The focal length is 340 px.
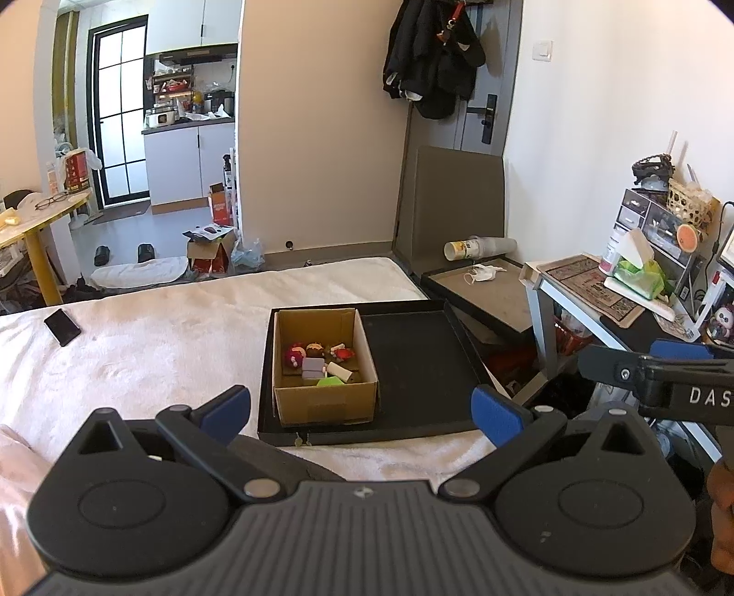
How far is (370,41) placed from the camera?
1.332m

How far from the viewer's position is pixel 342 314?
64.0cm

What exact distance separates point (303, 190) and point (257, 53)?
0.790 m

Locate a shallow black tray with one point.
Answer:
[417,362]

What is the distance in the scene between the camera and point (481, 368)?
2.061 feet

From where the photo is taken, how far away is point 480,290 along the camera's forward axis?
954 mm

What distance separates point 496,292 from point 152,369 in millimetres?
911

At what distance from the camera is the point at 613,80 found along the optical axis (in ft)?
1.947

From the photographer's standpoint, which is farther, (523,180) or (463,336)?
(523,180)

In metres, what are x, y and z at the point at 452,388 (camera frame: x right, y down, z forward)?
(0.166, 0.152, 0.612)

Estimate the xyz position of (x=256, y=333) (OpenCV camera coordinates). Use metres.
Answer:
(-0.231, 0.059, 0.715)

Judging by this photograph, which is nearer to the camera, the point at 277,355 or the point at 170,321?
the point at 277,355

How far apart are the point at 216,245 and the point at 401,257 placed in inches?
41.70

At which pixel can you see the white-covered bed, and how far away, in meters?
(160, 349), 0.641 meters

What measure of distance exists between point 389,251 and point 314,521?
2.110m

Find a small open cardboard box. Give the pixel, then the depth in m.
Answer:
(325,367), 0.579 m

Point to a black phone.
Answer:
(62,327)

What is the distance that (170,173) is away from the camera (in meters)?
2.387

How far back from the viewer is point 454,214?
109.8 cm

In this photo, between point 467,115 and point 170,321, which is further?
point 467,115

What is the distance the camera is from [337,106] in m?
1.516
